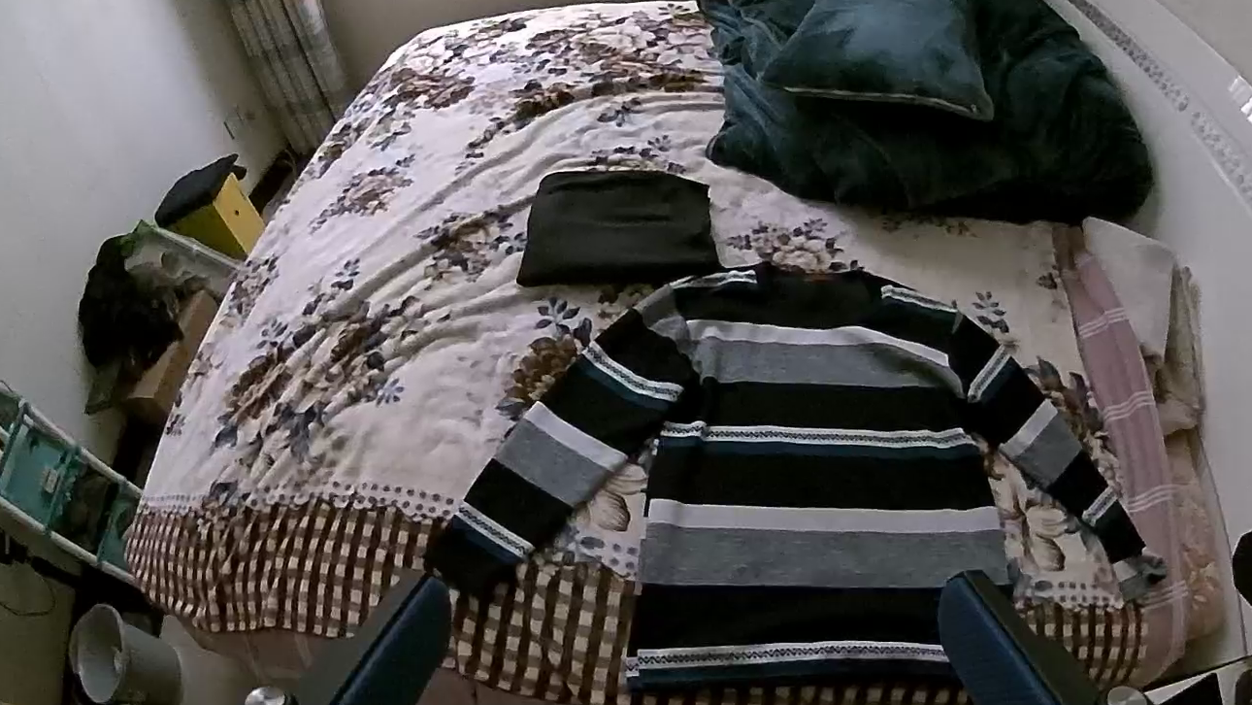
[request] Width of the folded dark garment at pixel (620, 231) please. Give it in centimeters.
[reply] 29.8 cm
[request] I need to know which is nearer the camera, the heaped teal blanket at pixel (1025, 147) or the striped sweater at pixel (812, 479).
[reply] the striped sweater
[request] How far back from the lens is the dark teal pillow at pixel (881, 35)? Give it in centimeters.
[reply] 88.0 cm
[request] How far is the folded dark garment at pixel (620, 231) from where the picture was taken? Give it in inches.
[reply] 35.9 in
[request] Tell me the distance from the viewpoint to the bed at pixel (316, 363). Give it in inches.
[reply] 33.0 in
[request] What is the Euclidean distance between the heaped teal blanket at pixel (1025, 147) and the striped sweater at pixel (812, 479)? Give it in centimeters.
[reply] 70.7 cm
